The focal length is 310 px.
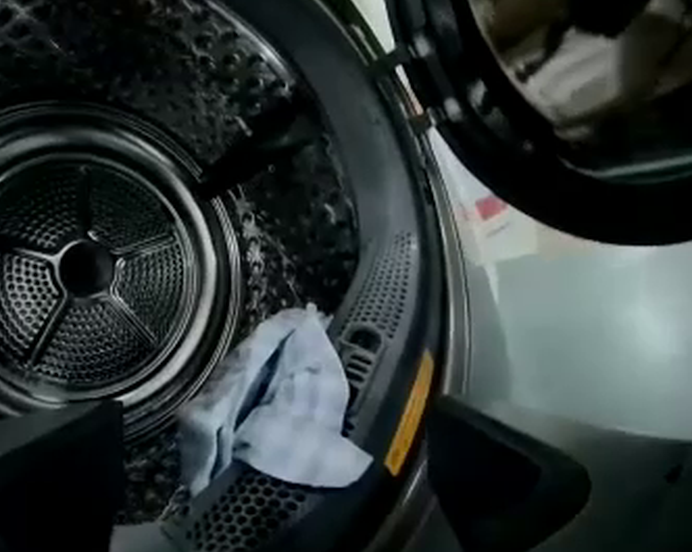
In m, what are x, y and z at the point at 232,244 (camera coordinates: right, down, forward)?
(-0.221, -0.060, 0.588)

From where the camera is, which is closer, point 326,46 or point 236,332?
point 326,46

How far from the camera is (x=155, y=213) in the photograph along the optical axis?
499mm

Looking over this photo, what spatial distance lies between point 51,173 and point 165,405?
0.44 m

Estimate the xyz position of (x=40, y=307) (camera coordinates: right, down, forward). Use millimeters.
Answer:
(-462, 58, 350)

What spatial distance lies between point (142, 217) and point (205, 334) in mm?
246

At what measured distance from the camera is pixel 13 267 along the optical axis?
0.32 metres

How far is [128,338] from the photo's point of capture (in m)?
0.46

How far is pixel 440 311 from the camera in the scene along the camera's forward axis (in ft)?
1.05

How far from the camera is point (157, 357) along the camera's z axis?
1.592 ft

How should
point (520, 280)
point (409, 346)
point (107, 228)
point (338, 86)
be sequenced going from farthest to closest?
point (520, 280)
point (107, 228)
point (338, 86)
point (409, 346)

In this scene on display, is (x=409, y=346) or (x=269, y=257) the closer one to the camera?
(x=409, y=346)

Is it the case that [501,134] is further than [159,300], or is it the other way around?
[159,300]

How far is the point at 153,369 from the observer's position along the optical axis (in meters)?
0.47

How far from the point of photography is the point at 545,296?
0.67 meters

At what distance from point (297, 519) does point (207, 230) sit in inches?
20.91

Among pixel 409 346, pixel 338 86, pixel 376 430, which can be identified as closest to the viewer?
pixel 376 430

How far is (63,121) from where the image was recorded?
34.3 cm

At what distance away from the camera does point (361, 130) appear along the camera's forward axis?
1.062ft

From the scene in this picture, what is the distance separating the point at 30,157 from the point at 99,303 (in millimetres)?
273

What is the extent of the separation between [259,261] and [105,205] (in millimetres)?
303

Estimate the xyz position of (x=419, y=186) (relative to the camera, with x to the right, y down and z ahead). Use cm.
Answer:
(8.3, -9.7, 34.0)

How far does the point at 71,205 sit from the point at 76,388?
0.997ft
